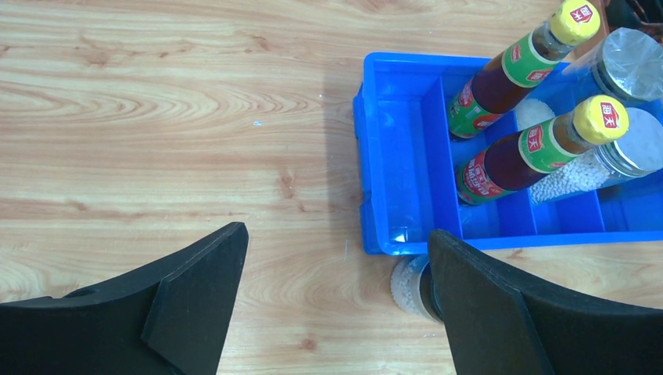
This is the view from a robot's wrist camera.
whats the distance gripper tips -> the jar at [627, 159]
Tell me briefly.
10.4 inches away.
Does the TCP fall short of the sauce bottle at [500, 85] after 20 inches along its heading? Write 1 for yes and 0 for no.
0
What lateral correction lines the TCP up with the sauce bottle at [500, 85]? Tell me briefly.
Maybe 5.7 inches to the right.
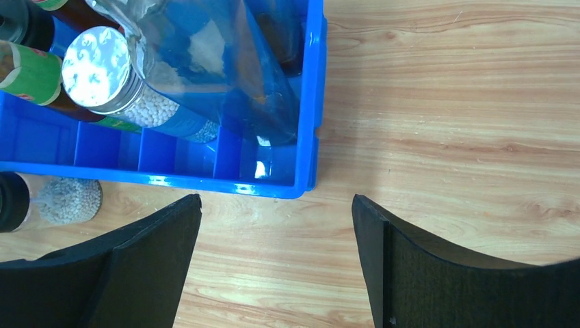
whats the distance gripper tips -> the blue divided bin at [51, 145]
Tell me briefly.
14.0 inches away.
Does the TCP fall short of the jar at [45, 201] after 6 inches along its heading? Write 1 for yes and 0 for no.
0
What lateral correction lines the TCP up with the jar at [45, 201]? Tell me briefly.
Maybe 9.9 inches to the left.
